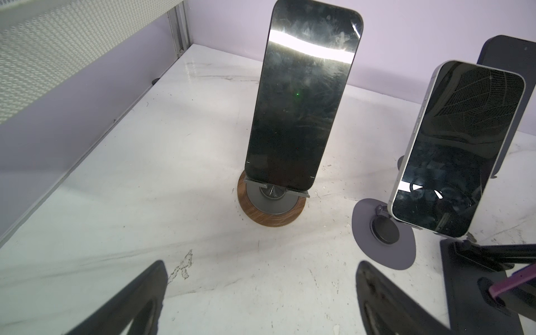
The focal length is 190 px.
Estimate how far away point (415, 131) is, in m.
0.181
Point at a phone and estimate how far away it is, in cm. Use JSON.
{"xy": [315, 30], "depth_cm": 14.7}
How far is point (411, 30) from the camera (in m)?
0.357
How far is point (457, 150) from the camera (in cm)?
17.6
